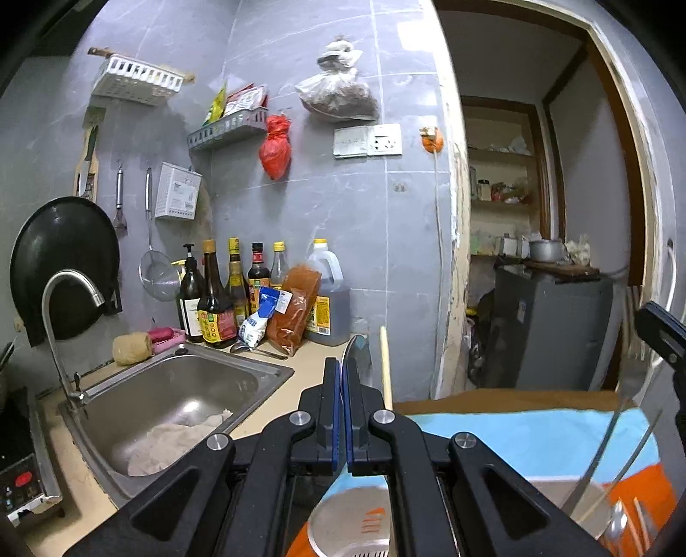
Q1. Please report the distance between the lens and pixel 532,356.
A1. The depth is 33.8 inches.

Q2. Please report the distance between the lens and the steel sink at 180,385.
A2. The depth is 21.8 inches.

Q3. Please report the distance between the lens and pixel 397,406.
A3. The depth is 15.4 inches.

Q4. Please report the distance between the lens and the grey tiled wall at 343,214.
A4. The depth is 25.3 inches.

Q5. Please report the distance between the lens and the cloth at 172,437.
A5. The depth is 16.4 inches.

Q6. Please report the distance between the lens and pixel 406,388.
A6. The depth is 27.2 inches.

